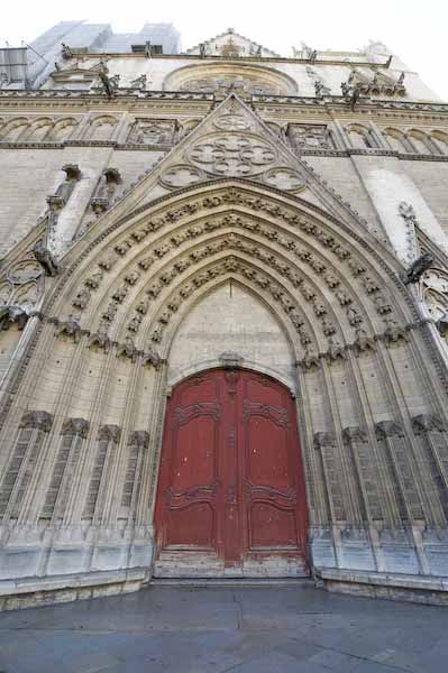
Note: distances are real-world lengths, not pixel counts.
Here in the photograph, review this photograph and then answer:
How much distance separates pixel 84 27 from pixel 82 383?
87.0 ft

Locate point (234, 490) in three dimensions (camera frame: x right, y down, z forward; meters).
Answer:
(0.17, 2.56, 5.43)

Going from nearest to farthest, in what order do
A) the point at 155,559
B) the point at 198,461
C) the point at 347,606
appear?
the point at 347,606
the point at 155,559
the point at 198,461

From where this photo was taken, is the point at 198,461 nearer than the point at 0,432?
No

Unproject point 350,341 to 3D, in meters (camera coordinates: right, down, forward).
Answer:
(2.30, 0.09, 5.95)

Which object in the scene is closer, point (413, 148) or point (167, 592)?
point (167, 592)

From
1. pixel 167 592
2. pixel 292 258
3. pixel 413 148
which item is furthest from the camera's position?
pixel 413 148

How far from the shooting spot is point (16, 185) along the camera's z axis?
301 inches

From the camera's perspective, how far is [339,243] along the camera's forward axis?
664cm

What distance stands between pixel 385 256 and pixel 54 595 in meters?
7.02

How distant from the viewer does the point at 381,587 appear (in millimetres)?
3820

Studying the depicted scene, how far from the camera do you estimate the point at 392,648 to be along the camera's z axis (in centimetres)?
220

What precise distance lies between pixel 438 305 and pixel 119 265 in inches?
232

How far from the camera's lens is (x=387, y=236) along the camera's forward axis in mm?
6660

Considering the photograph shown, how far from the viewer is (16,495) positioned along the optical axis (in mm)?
4051

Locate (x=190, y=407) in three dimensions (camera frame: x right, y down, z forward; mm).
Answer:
(-646, 1368, 6289)

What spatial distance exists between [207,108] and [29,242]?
8.19m

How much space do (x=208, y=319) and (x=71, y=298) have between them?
285cm

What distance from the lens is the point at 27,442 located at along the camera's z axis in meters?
4.35

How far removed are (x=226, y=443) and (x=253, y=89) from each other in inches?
615

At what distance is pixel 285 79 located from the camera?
1495 cm

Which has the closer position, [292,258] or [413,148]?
[292,258]

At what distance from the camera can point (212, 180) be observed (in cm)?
745
